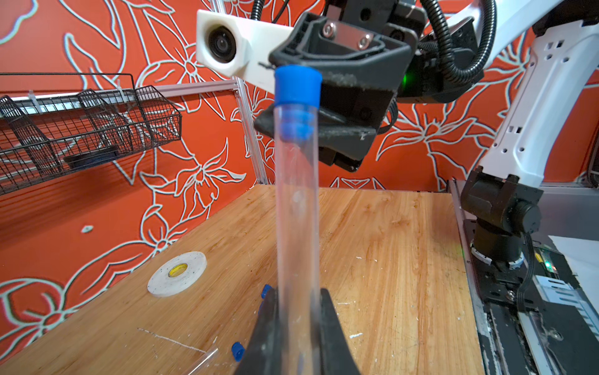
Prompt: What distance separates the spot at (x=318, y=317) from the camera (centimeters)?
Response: Approximately 6.7 centimeters

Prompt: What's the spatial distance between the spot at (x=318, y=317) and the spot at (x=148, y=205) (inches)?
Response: Approximately 27.4 inches

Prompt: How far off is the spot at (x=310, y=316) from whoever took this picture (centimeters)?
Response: Approximately 6.6 centimeters

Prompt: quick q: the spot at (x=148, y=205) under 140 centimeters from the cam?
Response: Yes

